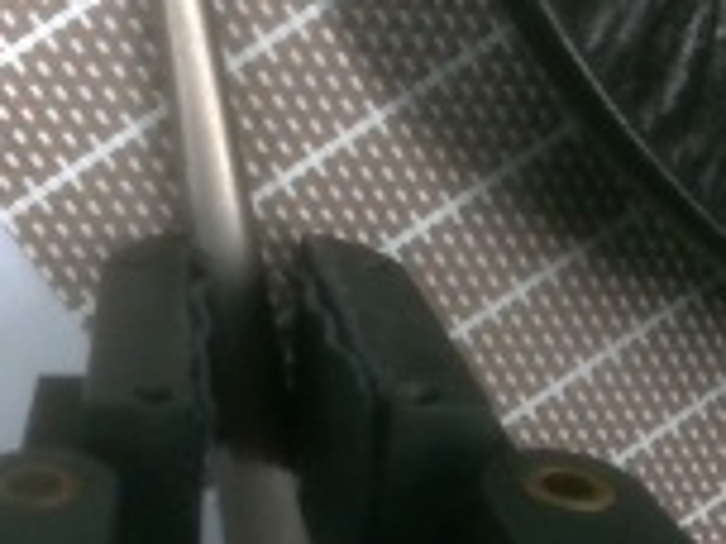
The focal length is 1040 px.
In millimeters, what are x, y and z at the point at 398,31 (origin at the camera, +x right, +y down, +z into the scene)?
(3, -24, 106)

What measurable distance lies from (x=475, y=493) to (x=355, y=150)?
47mm

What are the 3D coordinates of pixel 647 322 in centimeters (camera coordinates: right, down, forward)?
(3.1, 0.6, 12.6)

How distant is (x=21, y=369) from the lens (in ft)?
0.342

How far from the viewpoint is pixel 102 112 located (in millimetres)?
99

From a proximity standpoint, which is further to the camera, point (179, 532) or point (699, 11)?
point (699, 11)

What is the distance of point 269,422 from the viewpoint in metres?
0.089

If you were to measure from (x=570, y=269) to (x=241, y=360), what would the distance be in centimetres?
4.7

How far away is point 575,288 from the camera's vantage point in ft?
0.400

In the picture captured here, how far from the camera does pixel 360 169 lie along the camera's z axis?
0.358 ft

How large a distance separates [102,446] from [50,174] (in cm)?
4.2

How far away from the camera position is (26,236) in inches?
3.93

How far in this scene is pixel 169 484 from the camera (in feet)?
0.219

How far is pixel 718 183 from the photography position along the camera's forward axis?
9.6 cm

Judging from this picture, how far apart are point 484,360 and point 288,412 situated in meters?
0.037

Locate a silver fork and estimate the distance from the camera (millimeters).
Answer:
[198, 35], 96 millimeters

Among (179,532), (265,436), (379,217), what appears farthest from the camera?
(379,217)
